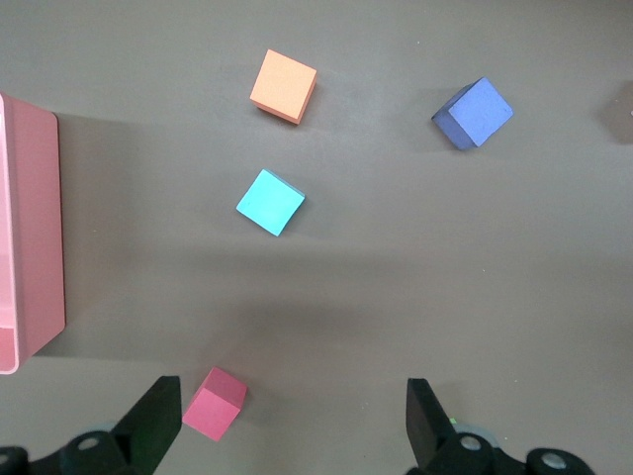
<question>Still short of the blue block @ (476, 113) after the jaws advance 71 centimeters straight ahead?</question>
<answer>no</answer>
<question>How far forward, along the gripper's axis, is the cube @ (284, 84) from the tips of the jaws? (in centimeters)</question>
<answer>30 centimeters in the pointing direction.</answer>
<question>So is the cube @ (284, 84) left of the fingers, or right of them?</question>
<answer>Pretty sure it's left.</answer>
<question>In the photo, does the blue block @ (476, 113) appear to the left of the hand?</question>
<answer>no</answer>
